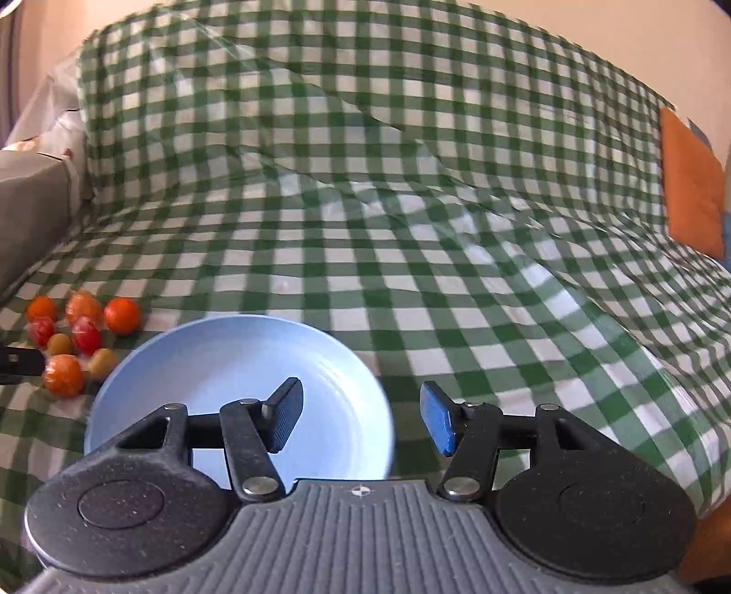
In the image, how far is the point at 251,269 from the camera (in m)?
0.37

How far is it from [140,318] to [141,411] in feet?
0.37

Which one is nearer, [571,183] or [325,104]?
[325,104]

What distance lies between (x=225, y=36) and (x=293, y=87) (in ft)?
0.58

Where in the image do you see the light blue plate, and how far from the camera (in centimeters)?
[219, 361], 24.9 centimeters

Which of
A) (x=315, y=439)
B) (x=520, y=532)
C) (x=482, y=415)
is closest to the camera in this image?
(x=520, y=532)

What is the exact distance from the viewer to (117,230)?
42.5cm

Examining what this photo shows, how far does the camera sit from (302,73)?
0.48 meters

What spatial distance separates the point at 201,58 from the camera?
442 mm

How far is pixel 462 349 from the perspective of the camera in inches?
11.63

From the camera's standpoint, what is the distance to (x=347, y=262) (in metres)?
0.40

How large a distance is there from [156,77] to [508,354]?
70.1 cm

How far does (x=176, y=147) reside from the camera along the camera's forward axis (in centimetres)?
47.9

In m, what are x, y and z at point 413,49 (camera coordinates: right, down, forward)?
(0.095, -0.474, 0.495)

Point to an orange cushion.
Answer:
[692,183]

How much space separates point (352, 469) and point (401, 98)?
0.59 m

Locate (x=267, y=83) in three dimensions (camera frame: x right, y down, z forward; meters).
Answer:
(-0.162, -0.384, 0.483)

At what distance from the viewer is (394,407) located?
239 mm

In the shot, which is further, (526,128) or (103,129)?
(526,128)
